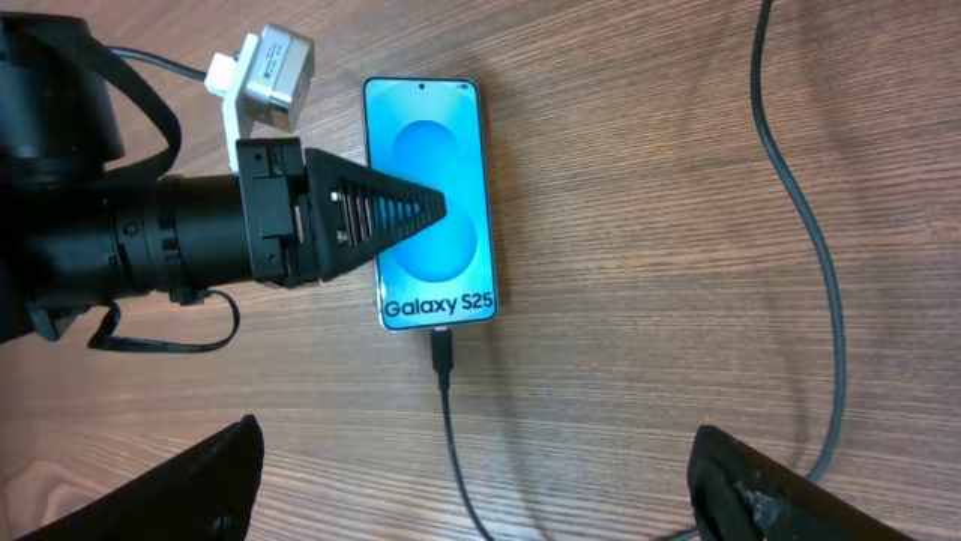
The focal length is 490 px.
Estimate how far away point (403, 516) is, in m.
0.348
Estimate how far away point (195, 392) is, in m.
0.462
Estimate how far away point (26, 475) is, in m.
0.667
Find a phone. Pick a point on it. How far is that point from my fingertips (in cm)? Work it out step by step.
Where the fingertips would meet: at (474, 448), depth ≈ 9.5 cm
Phone: at (422, 111), depth ≈ 28.2 cm
Forward = object depth − fingertip depth = 28.2 − 9.5 = 18.7 cm
Right of the fingertips ≈ -3.0 cm
Down from the fingertips ≈ -12.6 cm
Total distance = √(forward² + right² + down²) = √(18.7² + (-3.0)² + (-12.6)²) = 22.7 cm
